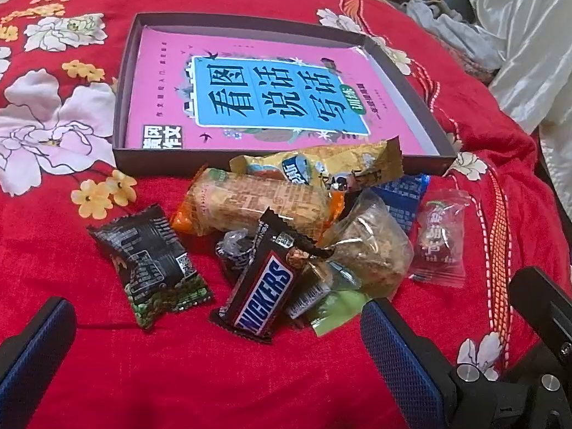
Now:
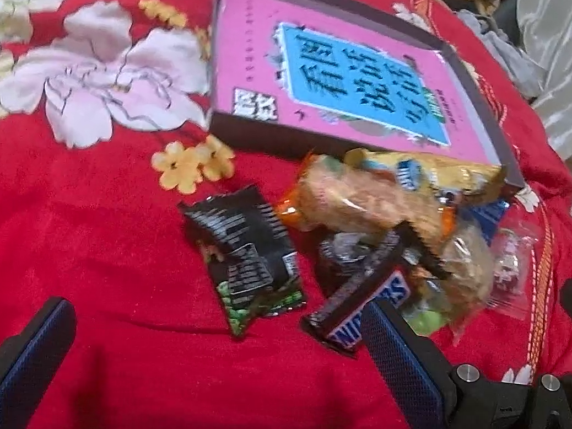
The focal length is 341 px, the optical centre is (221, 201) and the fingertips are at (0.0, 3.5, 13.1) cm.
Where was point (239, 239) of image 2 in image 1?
[133, 248]
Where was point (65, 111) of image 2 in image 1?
[7, 168]
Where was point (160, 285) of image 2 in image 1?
[82, 292]
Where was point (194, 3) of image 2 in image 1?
[113, 55]
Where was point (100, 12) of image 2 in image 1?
[32, 80]
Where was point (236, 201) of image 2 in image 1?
[136, 219]
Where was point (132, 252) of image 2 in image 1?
[60, 269]
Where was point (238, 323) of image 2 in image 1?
[141, 316]
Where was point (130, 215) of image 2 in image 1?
[58, 242]
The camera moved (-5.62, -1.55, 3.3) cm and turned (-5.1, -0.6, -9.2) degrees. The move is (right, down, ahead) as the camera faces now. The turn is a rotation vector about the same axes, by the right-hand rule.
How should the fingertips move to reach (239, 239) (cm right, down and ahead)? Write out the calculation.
Match in image 1: (133, 248)
Lens distortion: small
With the camera's turn undone = (133, 248) rotated by (5.1, 0.6, 9.2) degrees = (133, 203)
Shift in x = 133 - 239 = -106 px
Pixels from centre = 133 - 221 = -88 px
Depth = (focal length * move right - pixels from centre * move ahead) / shift = (341 * (-5.62) - (-88) * 3.3) / (-106) = (-1916.42 - (-290.4)) / (-106) = -1626.02 / (-106) = 15.3 cm
Right of the camera = (x - centre x) * depth / focal length = (239 - 221) * 15.3 / 341 = 0.8 cm
Down from the camera = (y - centre y) * depth / focal length = (239 - 201) * 15.3 / 341 = 1.7 cm
Offset = (right, down, depth) - fingertips = (0.8, 1.7, 15.3) - (0.0, 3.5, 13.1) = (0.8, -1.8, 2.2) cm
Between the fingers? no
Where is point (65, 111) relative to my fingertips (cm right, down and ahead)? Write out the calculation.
Match in image 1: (7, 168)
Lens distortion: too large to triangulate
Depth by eye ~ 17.5 cm
Right of the camera ~ -8.9 cm
Down from the camera ~ -5.2 cm
Offset = (right, down, depth) - fingertips = (-8.9, -5.2, 17.5) - (0.0, 3.5, 13.1) = (-8.9, -8.7, 4.4) cm
Between the fingers? no
